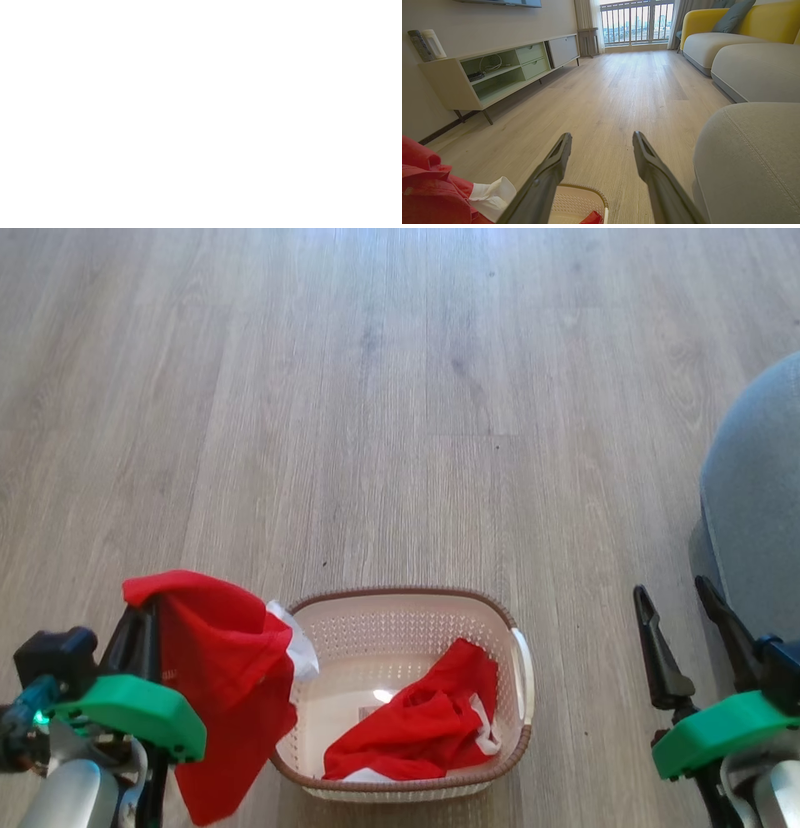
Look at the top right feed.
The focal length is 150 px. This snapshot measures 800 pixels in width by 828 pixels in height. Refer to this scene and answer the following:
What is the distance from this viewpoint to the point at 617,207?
1.889 feet

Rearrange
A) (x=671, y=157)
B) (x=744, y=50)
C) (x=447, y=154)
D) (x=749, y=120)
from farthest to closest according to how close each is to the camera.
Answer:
(x=744, y=50) > (x=447, y=154) > (x=671, y=157) > (x=749, y=120)

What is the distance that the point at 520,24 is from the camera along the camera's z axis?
6.412ft

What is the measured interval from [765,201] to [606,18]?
4484mm

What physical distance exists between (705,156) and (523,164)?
2.696 ft

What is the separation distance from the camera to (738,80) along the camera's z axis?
1044mm

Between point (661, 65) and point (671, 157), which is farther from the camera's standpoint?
point (661, 65)

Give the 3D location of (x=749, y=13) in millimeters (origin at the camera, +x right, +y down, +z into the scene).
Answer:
(1825, -1213, 1794)

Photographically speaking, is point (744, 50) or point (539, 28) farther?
point (539, 28)

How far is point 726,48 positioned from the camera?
4.201 ft

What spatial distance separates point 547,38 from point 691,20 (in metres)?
2.316

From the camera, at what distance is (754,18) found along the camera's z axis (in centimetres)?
172.1

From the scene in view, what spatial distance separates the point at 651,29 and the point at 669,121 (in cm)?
364.4

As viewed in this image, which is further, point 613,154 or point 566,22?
point 566,22

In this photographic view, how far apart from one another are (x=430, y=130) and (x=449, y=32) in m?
0.803

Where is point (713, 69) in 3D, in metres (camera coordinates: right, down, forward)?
(1.073, -0.417, 1.453)

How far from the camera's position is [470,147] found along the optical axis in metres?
1.012

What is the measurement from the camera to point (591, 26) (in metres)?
3.524

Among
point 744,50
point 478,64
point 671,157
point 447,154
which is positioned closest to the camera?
point 671,157

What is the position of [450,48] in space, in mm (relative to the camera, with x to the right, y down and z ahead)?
(-1248, -534, 1237)

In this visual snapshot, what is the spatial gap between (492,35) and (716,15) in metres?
3.072

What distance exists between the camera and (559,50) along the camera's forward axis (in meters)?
2.121

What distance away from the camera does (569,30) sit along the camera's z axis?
3214mm
